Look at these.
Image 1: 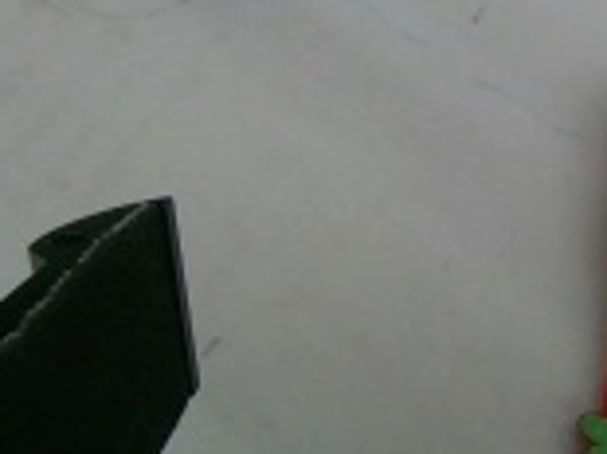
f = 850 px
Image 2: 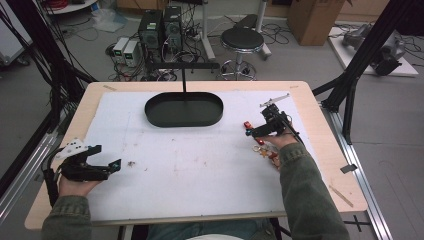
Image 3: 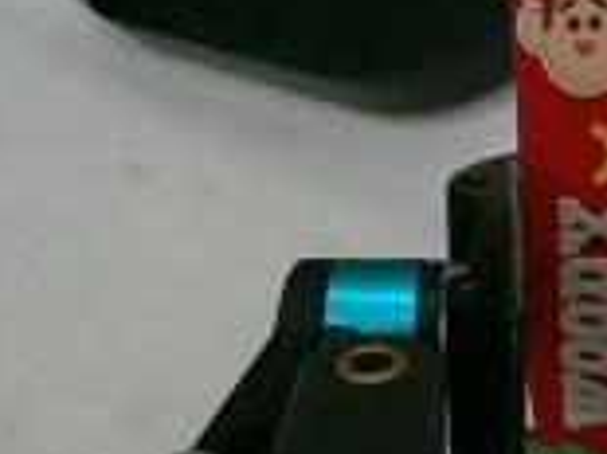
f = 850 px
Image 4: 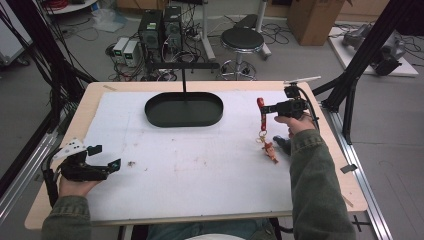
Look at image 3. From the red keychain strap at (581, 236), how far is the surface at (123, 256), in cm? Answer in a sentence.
It comes to 31.0 centimeters.

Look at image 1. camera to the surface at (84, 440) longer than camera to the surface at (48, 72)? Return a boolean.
false

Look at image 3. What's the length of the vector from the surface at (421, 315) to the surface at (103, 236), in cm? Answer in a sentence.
The distance is about 33.0 centimeters.

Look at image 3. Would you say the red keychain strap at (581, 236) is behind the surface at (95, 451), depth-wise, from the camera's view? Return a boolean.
false

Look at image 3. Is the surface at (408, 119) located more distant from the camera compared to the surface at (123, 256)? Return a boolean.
false

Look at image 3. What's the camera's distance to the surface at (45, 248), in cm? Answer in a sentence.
It's roughly 42.2 centimeters from the lens.

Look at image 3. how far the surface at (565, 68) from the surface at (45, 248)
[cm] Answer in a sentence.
The distance is about 36.3 centimeters.

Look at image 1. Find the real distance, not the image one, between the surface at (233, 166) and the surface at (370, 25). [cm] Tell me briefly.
Around 4.3 centimeters, point to point.

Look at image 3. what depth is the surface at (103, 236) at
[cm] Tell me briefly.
About 39.8 centimeters.

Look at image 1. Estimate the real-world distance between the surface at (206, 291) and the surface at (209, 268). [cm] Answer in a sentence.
It's about 0.5 centimeters.

